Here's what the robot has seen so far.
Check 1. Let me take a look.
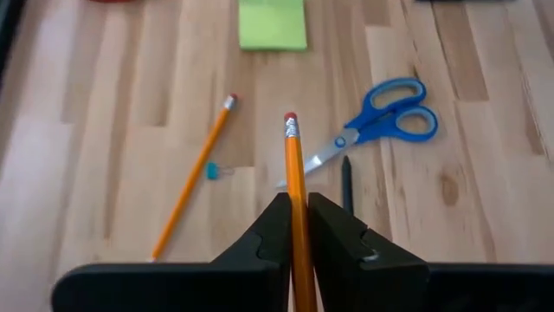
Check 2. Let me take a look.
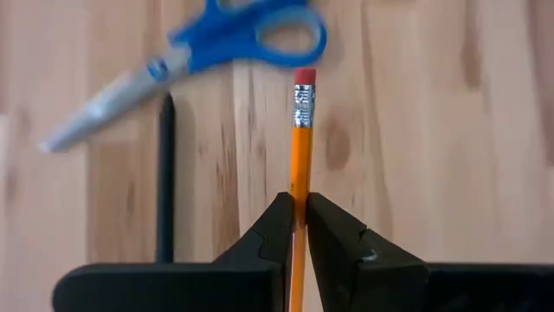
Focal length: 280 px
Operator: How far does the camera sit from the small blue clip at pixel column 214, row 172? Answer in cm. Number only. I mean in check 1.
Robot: 27.9
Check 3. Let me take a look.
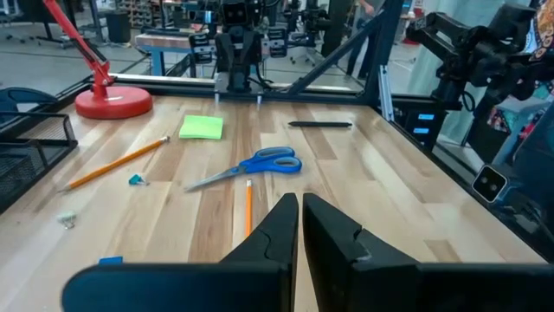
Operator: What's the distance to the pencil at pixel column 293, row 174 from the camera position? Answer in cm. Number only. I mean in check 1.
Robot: 11.5
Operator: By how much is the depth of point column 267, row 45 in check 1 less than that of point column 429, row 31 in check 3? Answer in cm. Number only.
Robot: 54.9
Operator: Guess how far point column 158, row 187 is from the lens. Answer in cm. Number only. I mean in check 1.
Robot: 27.5
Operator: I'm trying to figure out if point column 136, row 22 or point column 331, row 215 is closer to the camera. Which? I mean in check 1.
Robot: point column 331, row 215
